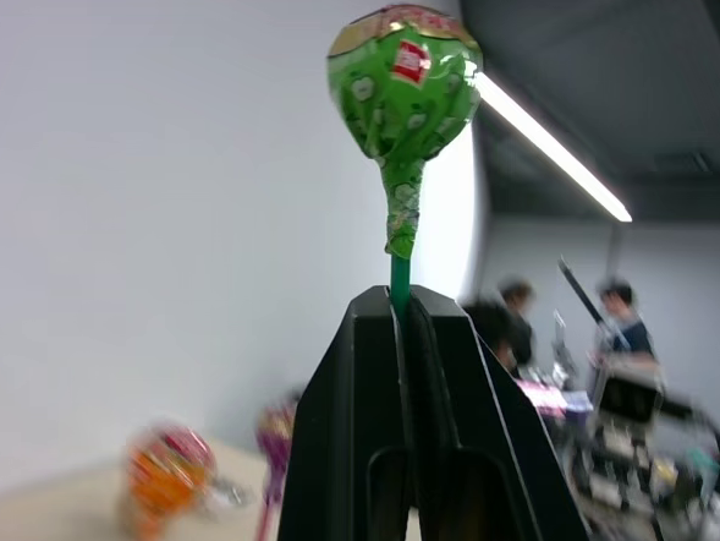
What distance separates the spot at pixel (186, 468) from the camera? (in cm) 57.4 cm from the camera.
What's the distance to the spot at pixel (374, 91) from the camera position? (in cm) It's roughly 9.7 cm from the lens.
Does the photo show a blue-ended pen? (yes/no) no
